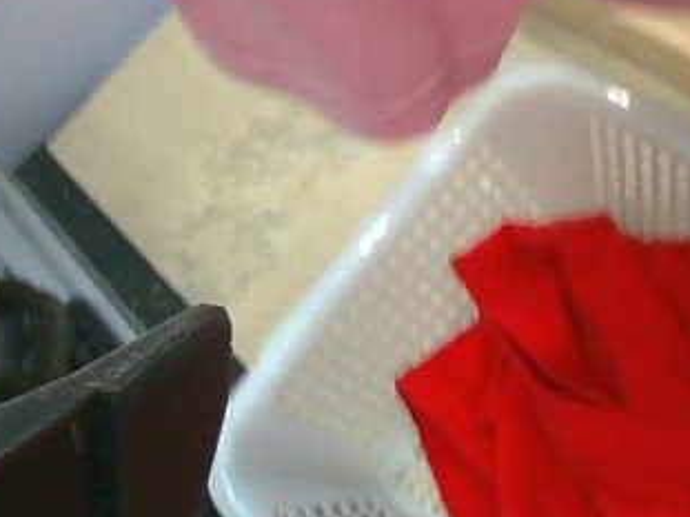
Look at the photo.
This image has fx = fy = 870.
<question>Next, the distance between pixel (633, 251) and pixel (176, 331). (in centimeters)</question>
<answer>30 cm</answer>
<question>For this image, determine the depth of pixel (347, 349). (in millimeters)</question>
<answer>441 mm</answer>
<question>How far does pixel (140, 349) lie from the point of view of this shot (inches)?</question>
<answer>5 in</answer>
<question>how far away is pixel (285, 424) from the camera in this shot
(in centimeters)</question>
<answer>44 cm</answer>
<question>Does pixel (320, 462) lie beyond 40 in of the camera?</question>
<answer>no</answer>
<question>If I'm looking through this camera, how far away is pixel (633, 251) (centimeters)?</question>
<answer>39 cm</answer>
